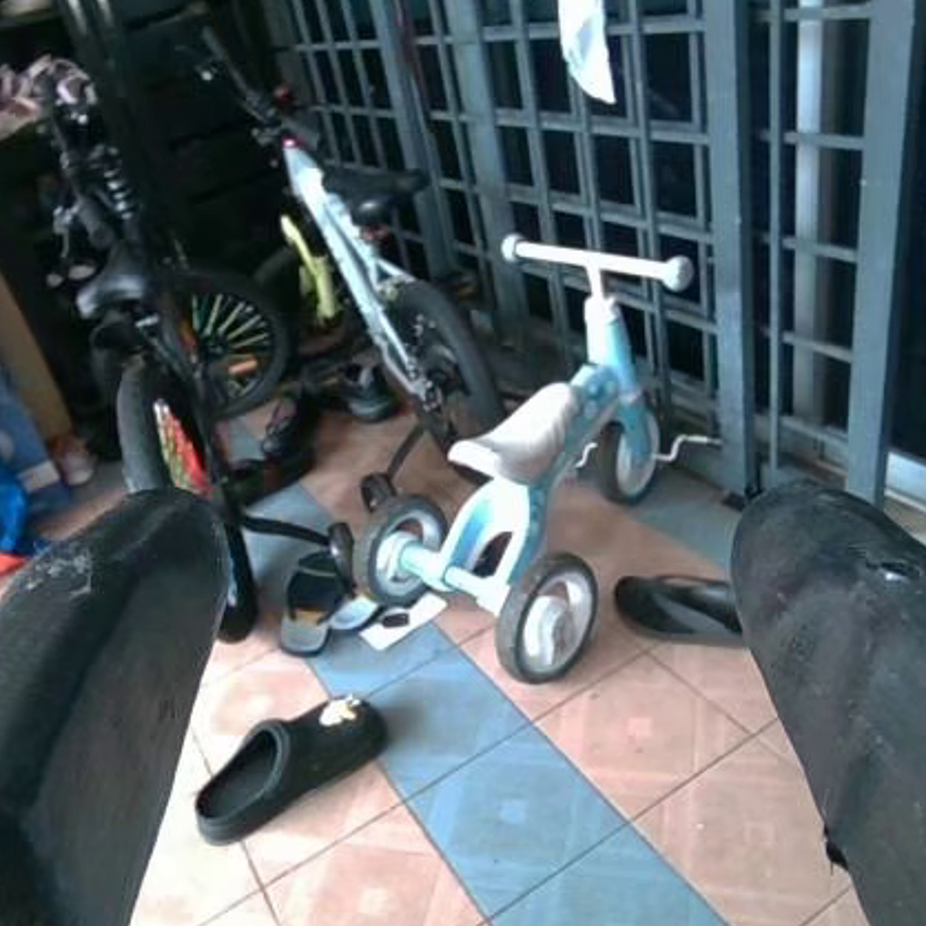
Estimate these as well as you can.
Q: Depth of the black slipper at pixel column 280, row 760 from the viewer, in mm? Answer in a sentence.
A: The estimated depth of the black slipper at pixel column 280, row 760 from the camera is 1094 millimeters.
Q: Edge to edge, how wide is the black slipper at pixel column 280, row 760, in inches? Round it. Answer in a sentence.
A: The real width of the black slipper at pixel column 280, row 760 is roughly 4 inches.
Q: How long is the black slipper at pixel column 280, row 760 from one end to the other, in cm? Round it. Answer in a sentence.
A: The length of the black slipper at pixel column 280, row 760 is about 25 centimeters.
